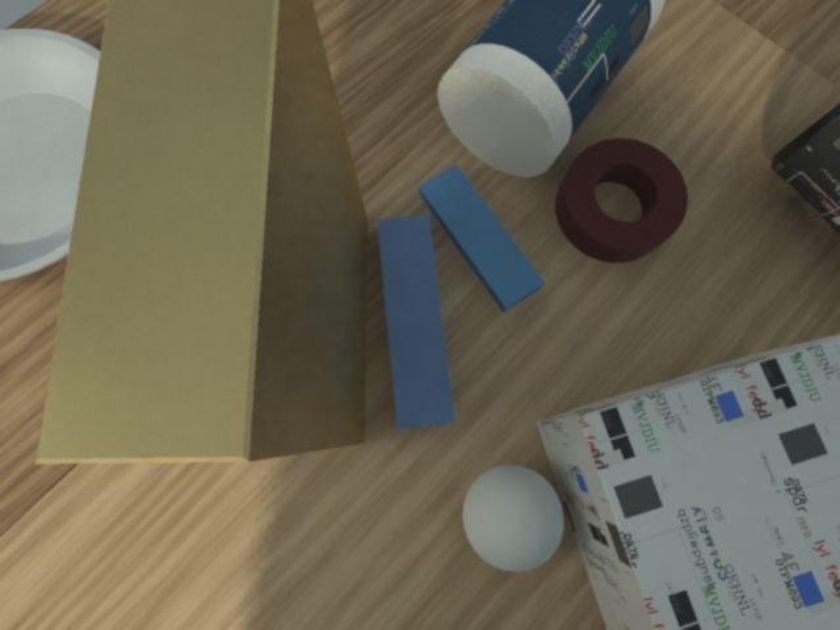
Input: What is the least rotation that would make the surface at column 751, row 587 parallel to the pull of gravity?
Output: 90°
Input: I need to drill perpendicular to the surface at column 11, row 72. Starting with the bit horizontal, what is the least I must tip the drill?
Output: 60°
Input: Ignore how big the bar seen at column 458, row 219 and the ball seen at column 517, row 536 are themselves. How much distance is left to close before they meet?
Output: 7.5cm
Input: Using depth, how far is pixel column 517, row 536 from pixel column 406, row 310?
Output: 11.1cm
